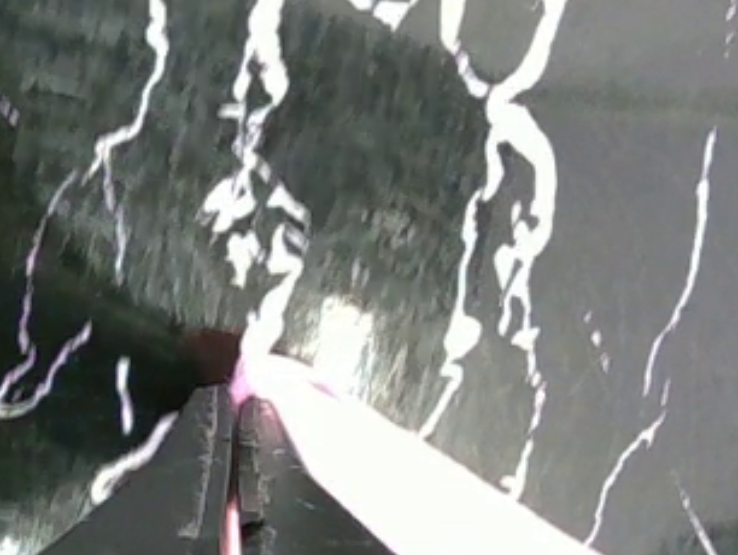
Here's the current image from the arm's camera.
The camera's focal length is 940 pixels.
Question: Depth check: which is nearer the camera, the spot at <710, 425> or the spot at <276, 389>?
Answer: the spot at <276, 389>

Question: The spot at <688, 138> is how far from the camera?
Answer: roughly 7.5in

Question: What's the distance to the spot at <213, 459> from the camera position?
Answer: roughly 4.3in

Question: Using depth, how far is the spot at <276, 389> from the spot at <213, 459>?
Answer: roughly 1.7in

